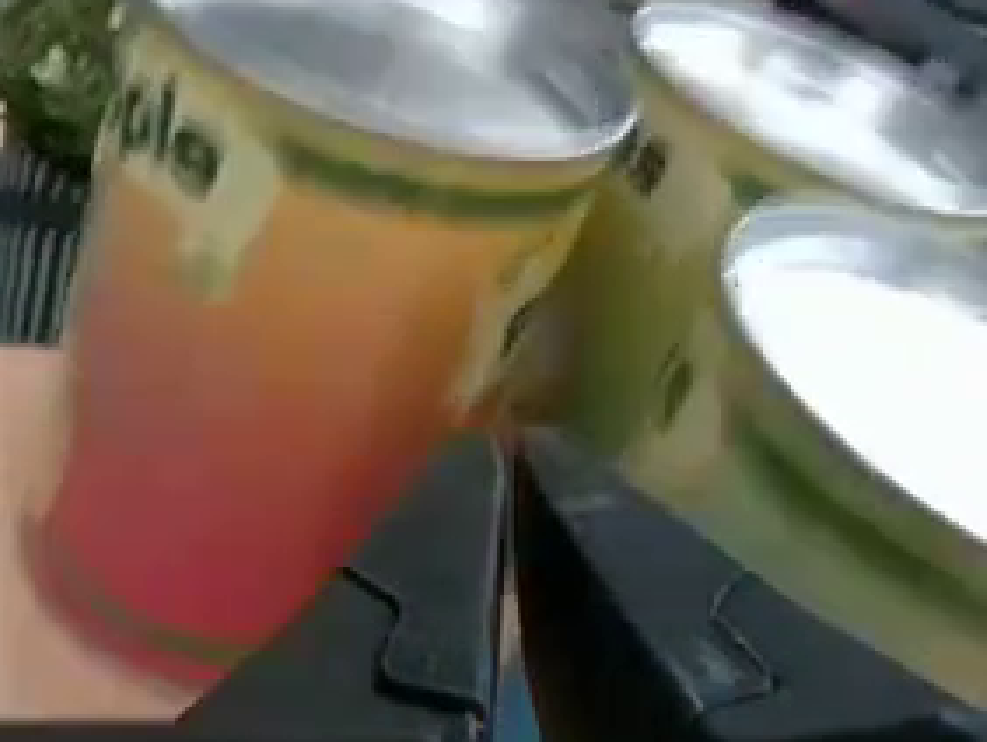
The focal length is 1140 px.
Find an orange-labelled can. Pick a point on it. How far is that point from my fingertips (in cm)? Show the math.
Where the fingertips would meet: pixel (532, 489), depth ≈ 10.9 cm
Orange-labelled can: pixel (306, 271), depth ≈ 13.1 cm
Ahead = object depth − fingertip depth = 13.1 − 10.9 = 2.2 cm
Right of the fingertips ≈ -2.4 cm
Down from the fingertips ≈ -2.1 cm
Straight-line distance = √(ahead² + right² + down²) = √(2.2² + (-2.4)² + (-2.1)²) = 3.9 cm
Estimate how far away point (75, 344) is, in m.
0.161
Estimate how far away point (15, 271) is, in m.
0.373
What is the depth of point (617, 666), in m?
0.069
